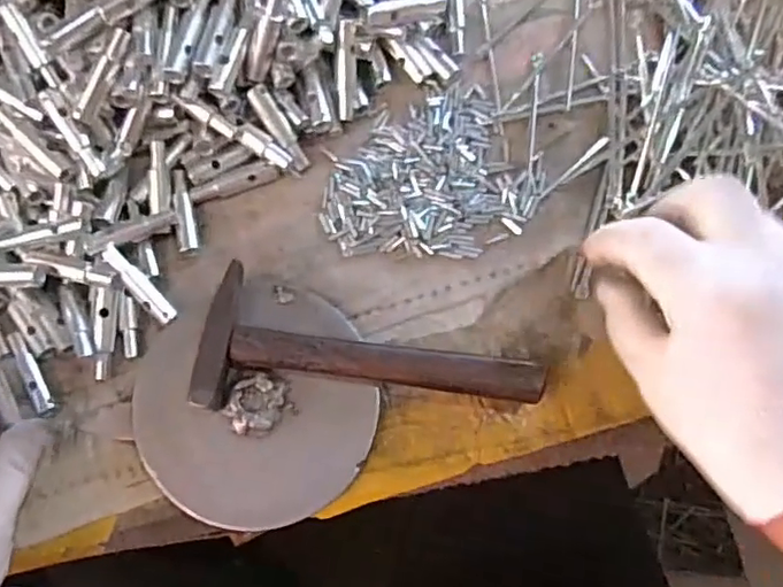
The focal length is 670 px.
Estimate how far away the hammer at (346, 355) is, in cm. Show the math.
Edge pixels: (216, 288), (538, 401)
True size parallel to the image plane ≈ 17.5 cm
Size in the image = √((538 - 216)² + (401 - 288)²) = 341 px
Depth = focal length × true size / size in the image = 670 × 17.5 / 341 = 34.4 cm
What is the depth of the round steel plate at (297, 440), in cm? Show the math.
Edge pixels: (255, 278), (255, 534)
True size parallel to the image plane ≈ 13.3 cm
Size in the image = 534 - 278 = 256 px
Depth = focal length × true size / size in the image = 670 × 13.3 / 256 = 34.8 cm
